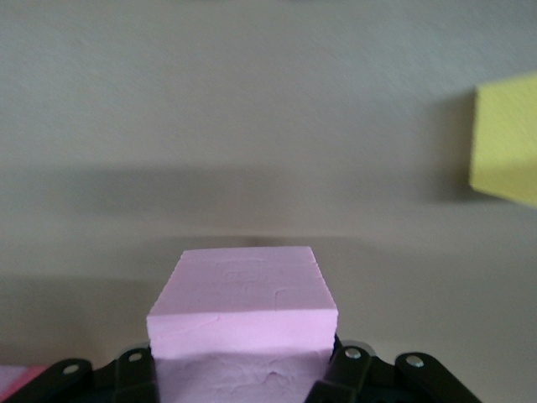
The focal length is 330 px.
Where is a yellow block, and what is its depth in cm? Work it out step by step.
Pixel: (504, 153)
Endpoints: (503, 81), (503, 197)
Apparent span = 197 - 81 = 116 px
Real span ≈ 5.9 cm
Distance = focal length * real span / apparent span = 330 * 5.9 / 116 = 16.8 cm
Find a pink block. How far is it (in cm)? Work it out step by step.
Pixel: (243, 318)
Endpoints: (147, 324), (336, 324)
Apparent span = 336 - 147 = 189 px
Real span ≈ 6.1 cm
Distance = focal length * real span / apparent span = 330 * 6.1 / 189 = 10.7 cm
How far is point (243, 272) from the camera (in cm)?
13.1
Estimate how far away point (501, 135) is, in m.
0.163
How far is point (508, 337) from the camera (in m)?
0.221
